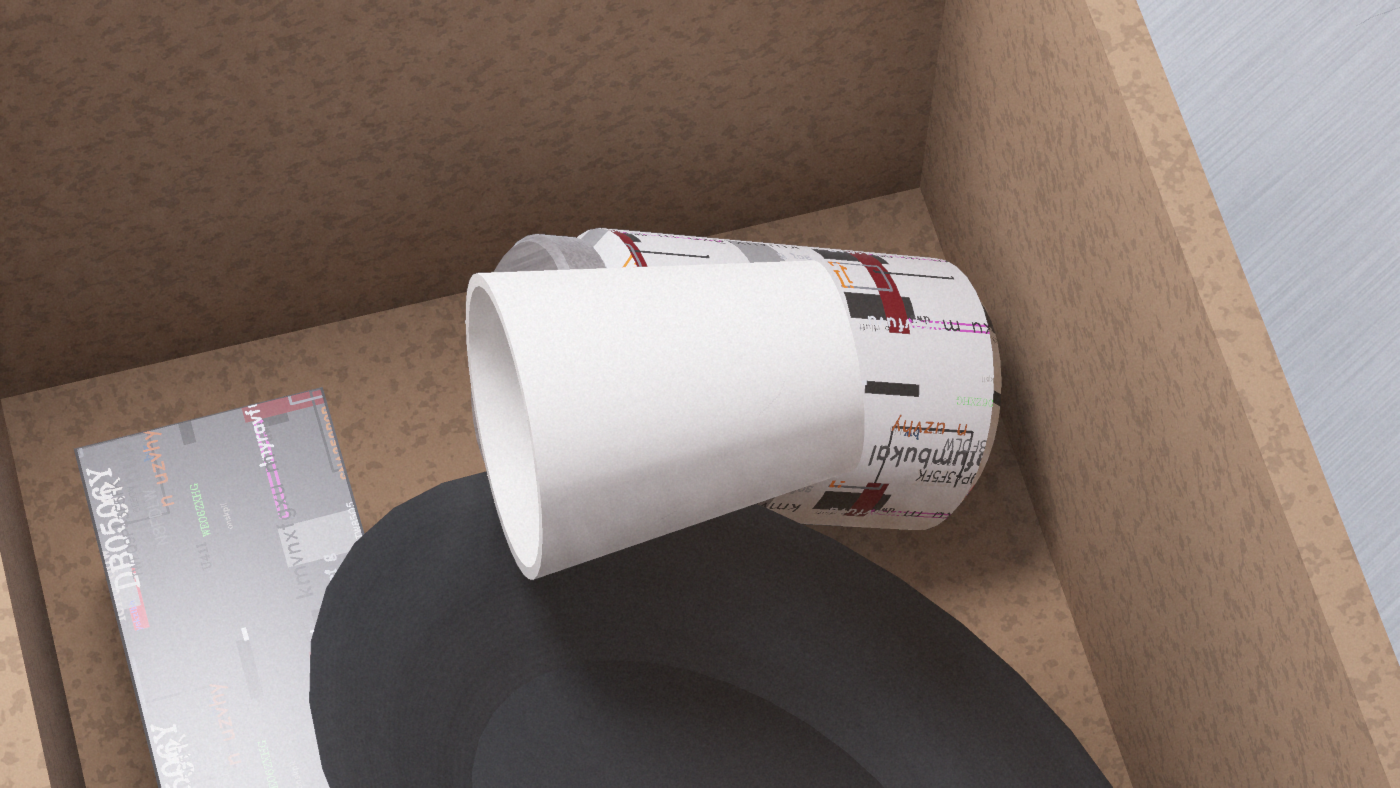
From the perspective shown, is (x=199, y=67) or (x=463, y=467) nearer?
(x=199, y=67)

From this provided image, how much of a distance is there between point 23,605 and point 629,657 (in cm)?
14.8

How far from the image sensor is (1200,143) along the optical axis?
3.826 feet

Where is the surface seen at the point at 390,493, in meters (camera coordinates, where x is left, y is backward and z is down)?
(0.088, -1.102, 0.028)

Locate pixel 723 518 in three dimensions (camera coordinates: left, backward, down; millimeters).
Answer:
(-6, -984, 32)

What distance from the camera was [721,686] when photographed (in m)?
0.962

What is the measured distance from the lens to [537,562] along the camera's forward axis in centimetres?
90.2

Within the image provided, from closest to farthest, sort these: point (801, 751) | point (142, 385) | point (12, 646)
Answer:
1. point (12, 646)
2. point (801, 751)
3. point (142, 385)

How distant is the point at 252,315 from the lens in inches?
43.75

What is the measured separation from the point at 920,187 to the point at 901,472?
0.137 m

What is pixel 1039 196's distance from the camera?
1.013m

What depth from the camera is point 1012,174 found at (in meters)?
1.037

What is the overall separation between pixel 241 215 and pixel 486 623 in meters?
0.185

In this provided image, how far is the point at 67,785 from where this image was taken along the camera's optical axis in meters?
0.924

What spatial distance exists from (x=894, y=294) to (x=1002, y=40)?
0.254ft

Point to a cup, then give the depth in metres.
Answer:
[655, 398], 0.889 metres

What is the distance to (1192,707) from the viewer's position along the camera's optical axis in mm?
981

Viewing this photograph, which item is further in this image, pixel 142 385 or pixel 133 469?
pixel 142 385
